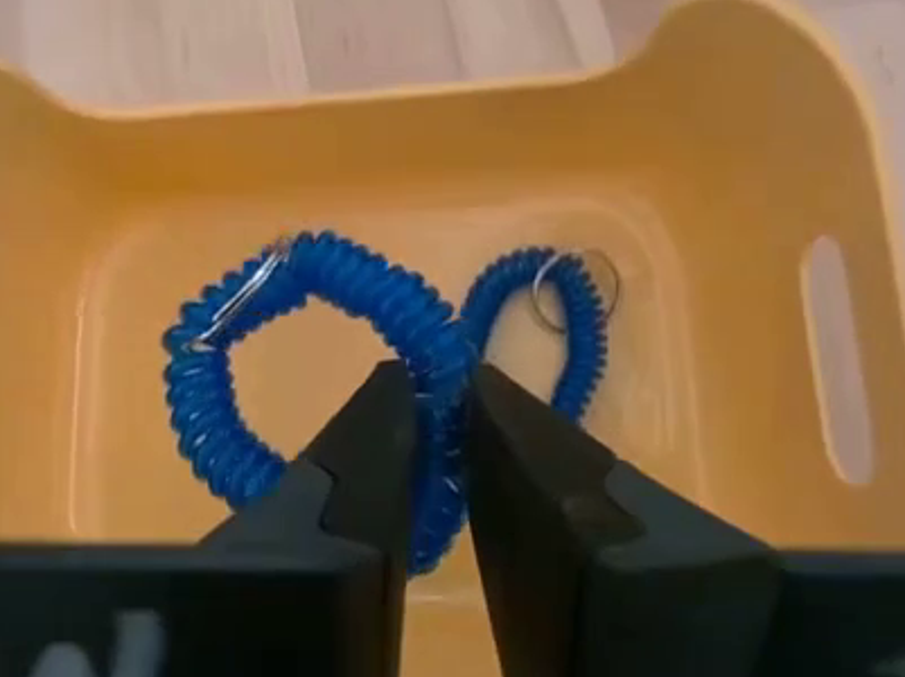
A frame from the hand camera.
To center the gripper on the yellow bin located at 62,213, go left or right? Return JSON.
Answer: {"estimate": "left"}
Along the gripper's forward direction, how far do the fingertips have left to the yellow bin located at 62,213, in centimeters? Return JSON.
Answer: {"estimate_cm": 10.0}
